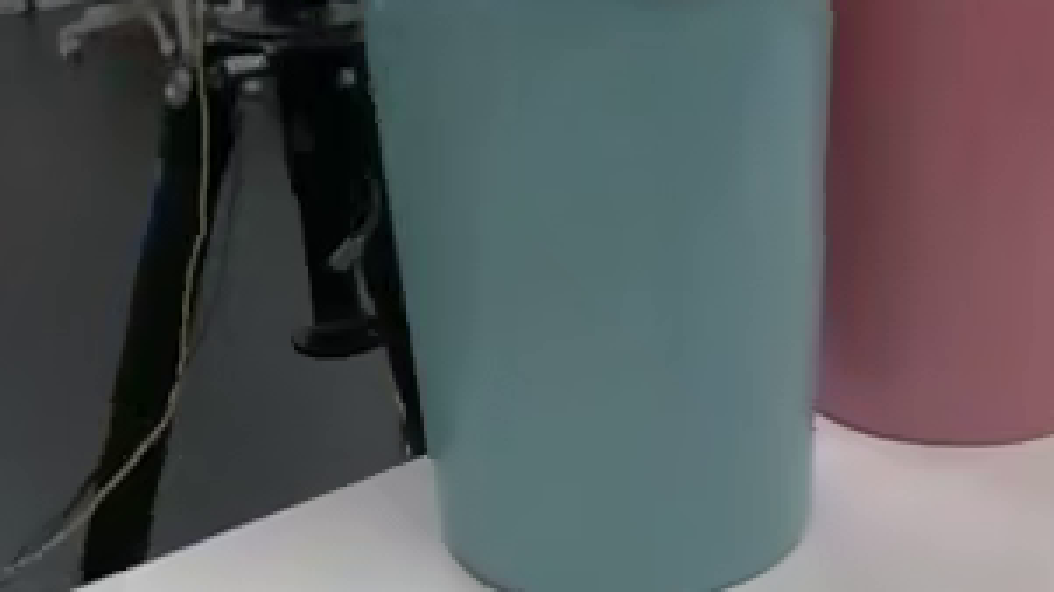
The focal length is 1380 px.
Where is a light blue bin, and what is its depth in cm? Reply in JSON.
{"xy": [607, 190], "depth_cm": 41.4}
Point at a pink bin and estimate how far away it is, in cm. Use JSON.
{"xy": [992, 64], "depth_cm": 50.7}
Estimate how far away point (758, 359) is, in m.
0.466
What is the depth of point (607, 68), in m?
0.395
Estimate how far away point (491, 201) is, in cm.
42.1
